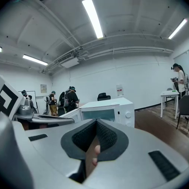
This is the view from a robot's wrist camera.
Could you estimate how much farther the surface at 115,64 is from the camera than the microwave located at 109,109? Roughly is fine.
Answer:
1.9 metres.
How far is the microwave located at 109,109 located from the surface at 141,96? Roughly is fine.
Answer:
2.5 metres.
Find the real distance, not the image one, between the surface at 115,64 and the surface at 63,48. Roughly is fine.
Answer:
2.6 metres.
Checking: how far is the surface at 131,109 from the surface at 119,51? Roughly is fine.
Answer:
2.6 metres.
